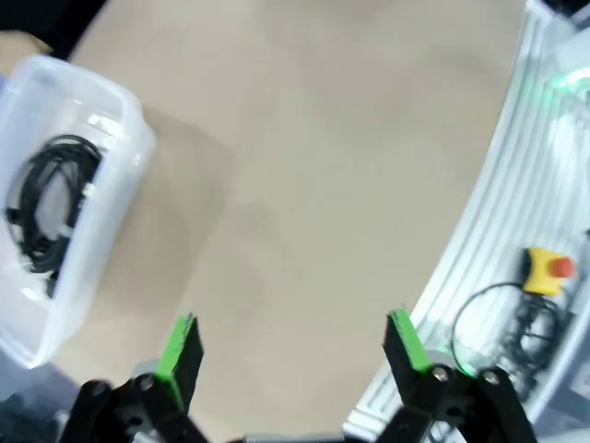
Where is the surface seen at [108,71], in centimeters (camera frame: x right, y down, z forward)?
(-26.1, -21.7, 38.2)

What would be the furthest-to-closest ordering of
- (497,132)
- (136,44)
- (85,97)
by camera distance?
(497,132), (136,44), (85,97)

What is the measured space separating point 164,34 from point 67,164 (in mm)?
216

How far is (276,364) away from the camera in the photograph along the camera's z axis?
38.7 centimetres

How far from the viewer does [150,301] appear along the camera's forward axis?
1.263 ft

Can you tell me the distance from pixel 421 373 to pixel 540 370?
67.7cm

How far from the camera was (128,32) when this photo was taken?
38.2 cm

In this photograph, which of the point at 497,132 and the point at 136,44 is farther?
the point at 497,132

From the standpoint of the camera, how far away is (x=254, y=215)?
386 millimetres

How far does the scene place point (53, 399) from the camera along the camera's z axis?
45.90 inches

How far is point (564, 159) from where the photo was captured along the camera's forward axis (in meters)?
0.537

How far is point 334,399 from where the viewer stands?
38.7 cm

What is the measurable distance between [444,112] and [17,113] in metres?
0.551

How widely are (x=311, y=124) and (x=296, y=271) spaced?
0.575 ft

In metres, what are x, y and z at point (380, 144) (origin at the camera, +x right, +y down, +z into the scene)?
(0.104, -0.099, 0.387)

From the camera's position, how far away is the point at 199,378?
1.266 ft

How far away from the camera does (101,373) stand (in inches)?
15.16

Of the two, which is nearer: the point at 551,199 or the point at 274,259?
the point at 274,259

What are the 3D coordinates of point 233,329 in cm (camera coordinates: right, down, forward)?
(-7.3, 12.4, 38.6)

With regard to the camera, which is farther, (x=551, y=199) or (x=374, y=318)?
(x=551, y=199)

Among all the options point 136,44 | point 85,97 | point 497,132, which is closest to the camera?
point 85,97

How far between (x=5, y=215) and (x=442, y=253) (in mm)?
577

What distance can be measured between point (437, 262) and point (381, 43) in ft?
0.958
